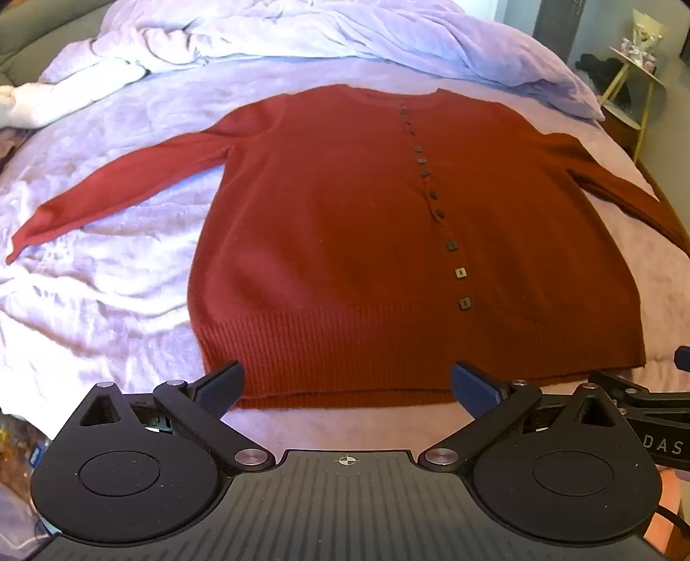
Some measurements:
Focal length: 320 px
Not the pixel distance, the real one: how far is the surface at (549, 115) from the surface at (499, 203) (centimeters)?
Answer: 46
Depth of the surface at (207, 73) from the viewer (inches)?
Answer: 24
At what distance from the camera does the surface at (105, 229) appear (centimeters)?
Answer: 32
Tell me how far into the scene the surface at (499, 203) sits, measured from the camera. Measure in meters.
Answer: 0.32
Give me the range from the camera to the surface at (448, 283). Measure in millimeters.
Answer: 255
